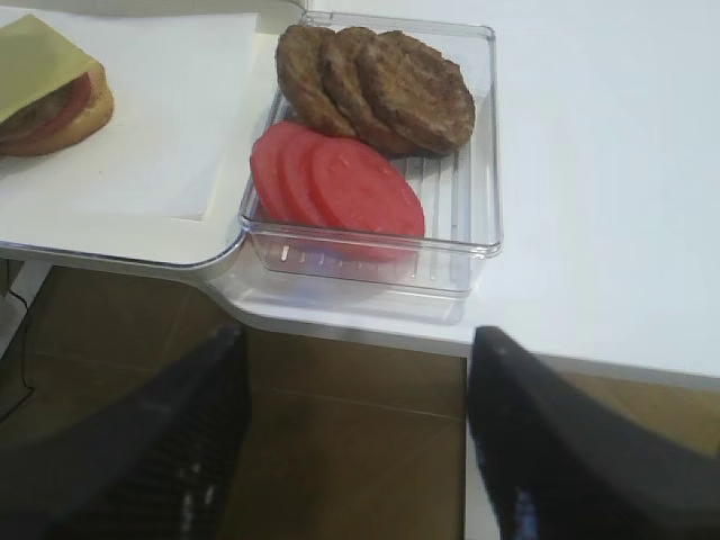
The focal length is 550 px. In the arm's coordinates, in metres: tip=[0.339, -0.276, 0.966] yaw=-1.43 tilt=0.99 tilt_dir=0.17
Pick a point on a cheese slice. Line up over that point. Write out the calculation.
Cheese slice: at (38, 61)
Where the gripper would land: (369, 503)
Error right in the picture ≈ -0.204 m
Error up in the picture ≈ 0.244 m
Picture right, in the arm's axes = (cos(yaw), sin(yaw)) = (cos(-1.43), sin(-1.43)) = (0.140, -0.990)
Picture up, in the arm's axes = (-sin(yaw), cos(yaw)) = (0.990, 0.140)
Move = error right × picture right + error up × picture up = -0.204 × (0.140, -0.990) + 0.244 × (0.990, 0.140) = (0.213, 0.236) m
Goal = tip + move = (0.339, -0.276) + (0.213, 0.236) = (0.552, -0.040) m
Distance to move = √(0.213² + 0.236²) = 0.318 m
Lined up already (within 0.02 m)? 0.318 ≥ 0.02, so no
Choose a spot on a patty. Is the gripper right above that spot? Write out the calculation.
Patty: at (300, 42)
Where the gripper would land: (369, 503)
Error right in the picture ≈ -0.039 m
Error up in the picture ≈ 0.243 m
Picture right, in the arm's axes = (cos(yaw), sin(yaw)) = (cos(-1.43), sin(-1.43)) = (0.140, -0.990)
Picture up, in the arm's axes = (-sin(yaw), cos(yaw)) = (0.990, 0.140)
Move = error right × picture right + error up × picture up = -0.039 × (0.140, -0.990) + 0.243 × (0.990, 0.140) = (0.235, 0.073) m
Goal = tip + move = (0.339, -0.276) + (0.235, 0.073) = (0.574, -0.203) m
Distance to move = √(0.235² + 0.073²) = 0.246 m
Lined up (within 0.02 m)? 0.246 ≥ 0.02, so no
